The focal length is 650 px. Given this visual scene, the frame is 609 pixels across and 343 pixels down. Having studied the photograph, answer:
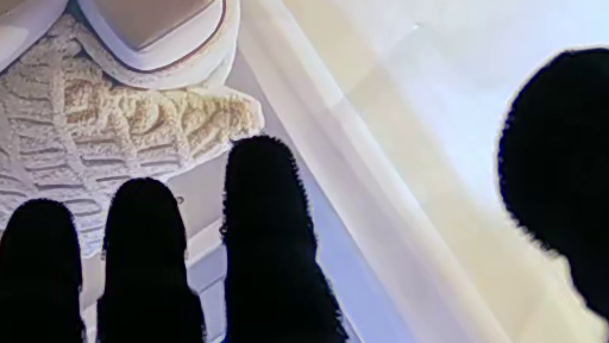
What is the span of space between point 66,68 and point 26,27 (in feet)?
0.144

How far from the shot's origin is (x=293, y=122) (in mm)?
509

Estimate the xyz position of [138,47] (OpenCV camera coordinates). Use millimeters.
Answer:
(-125, -95, 478)

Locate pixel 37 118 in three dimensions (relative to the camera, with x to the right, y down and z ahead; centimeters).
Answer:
(-20.2, -4.1, 46.6)

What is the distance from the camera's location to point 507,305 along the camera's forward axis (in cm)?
53.9

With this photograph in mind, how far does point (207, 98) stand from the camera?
49.4cm

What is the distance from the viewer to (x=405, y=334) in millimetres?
515

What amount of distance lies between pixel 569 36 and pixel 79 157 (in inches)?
15.54

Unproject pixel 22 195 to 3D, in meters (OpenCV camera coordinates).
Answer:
(-0.211, 0.019, 0.457)

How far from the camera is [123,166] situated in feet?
1.536

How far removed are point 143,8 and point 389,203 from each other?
0.237m

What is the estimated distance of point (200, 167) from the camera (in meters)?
0.493

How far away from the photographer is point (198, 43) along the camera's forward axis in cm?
48.9

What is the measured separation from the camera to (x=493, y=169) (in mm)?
547

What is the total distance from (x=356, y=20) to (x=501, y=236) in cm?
19.5

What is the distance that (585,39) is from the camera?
1.915 feet
